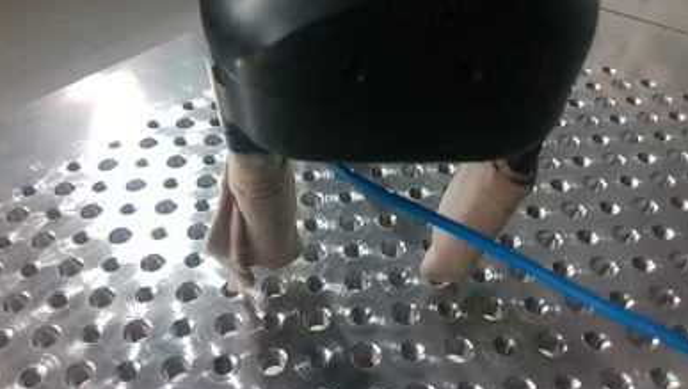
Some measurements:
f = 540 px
Q1. What's the camera's distance to the surface at (72, 370)?
A1. Roughly 0.160 m.

Q2. What's the camera's distance to the surface at (342, 194)?
A2. Roughly 0.216 m.

Q3. What's the camera's distance to the surface at (191, 301)?
A3. Roughly 0.180 m.

Q4. What's the camera's distance to the surface at (274, 336)?
A4. Roughly 0.167 m.

Q5. What's the camera's distance to the surface at (665, 224)?
A5. Roughly 0.202 m.

Q6. What's the camera's distance to the surface at (98, 39)?
A6. Roughly 0.316 m.

